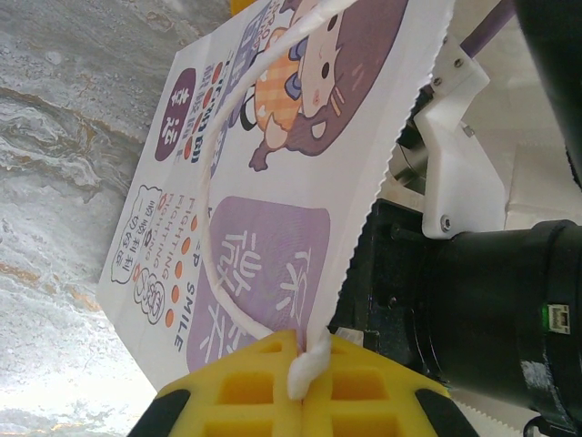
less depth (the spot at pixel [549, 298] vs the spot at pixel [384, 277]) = spot at pixel [549, 298]
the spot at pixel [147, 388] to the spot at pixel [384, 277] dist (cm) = 28.2
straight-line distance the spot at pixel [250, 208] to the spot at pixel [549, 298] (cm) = 9.3
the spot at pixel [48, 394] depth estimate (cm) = 27.4
